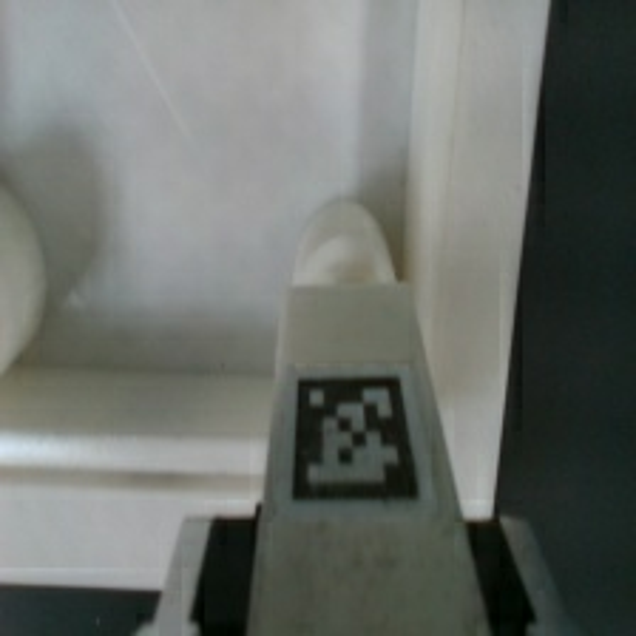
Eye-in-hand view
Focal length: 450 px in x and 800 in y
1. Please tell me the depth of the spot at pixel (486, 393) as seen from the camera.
It's about 5.0 inches away.
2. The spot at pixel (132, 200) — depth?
About 5.7 inches.
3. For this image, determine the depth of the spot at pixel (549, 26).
5.3 inches or so.
